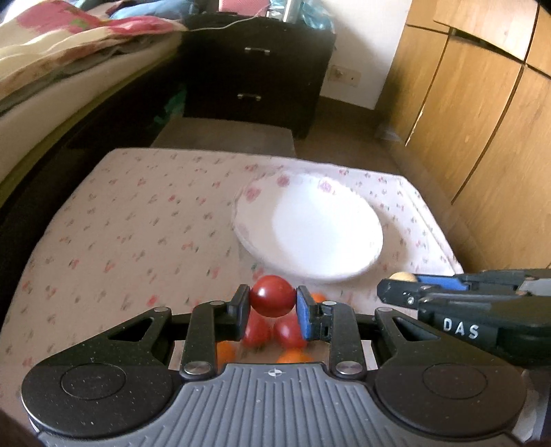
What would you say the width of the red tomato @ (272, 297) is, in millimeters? approx. 26 millimeters
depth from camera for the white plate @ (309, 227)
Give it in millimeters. approx. 329 millimeters
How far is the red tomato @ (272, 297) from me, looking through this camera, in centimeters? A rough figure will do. approx. 14 centimeters
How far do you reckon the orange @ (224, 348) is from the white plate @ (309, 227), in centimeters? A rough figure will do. approx. 19 centimeters
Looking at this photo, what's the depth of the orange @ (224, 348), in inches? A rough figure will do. approx. 7 inches
